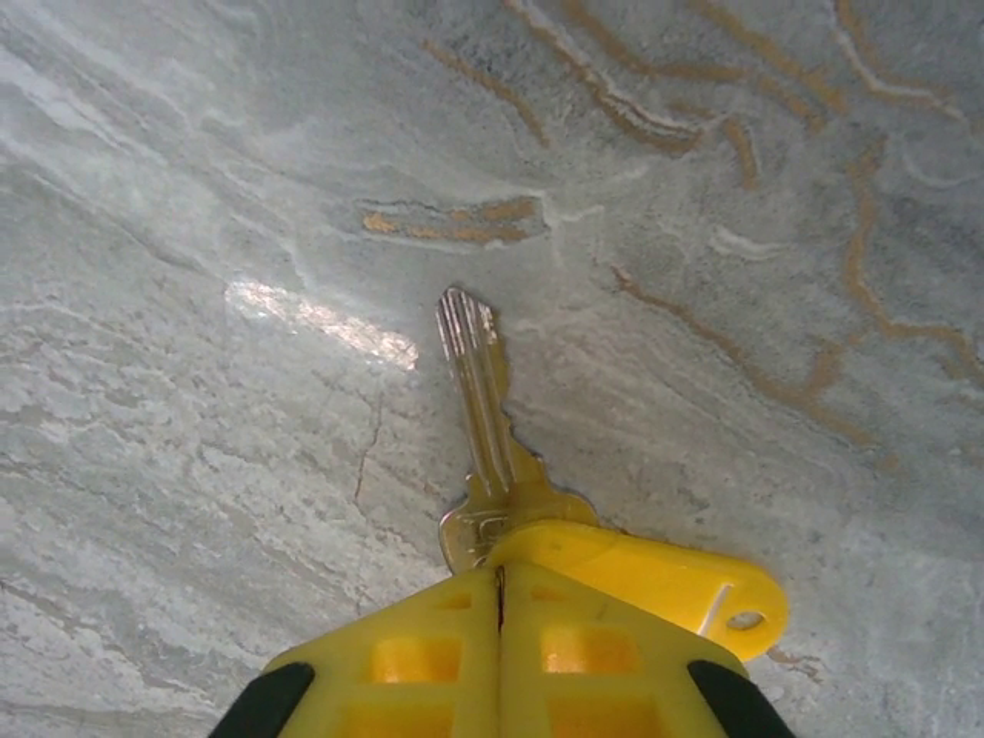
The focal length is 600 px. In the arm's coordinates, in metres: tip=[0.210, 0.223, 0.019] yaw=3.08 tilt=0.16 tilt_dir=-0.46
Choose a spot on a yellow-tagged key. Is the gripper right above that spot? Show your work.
Yellow-tagged key: pixel (489, 415)
Where the gripper would land: (506, 566)
Offset right in the picture ≈ -0.002 m
Offset up in the picture ≈ 0.028 m
Picture right, in the arm's axes = (cos(yaw), sin(yaw)) = (cos(3.08), sin(3.08)) = (-0.998, 0.062)
Picture up, in the arm's axes = (-sin(yaw), cos(yaw)) = (-0.062, -0.998)
Move = offset right * picture right + offset up * picture up = -0.002 * (-0.998, 0.062) + 0.028 * (-0.062, -0.998) = (0.000, -0.028) m
Goal = tip + move = (0.210, 0.223) + (0.000, -0.028) = (0.210, 0.195) m
Length of the move = sqrt(0.000^2 + (-0.028)^2) = 0.028 m
Lined up (within 0.02 m)? 0.028 >= 0.02, so no
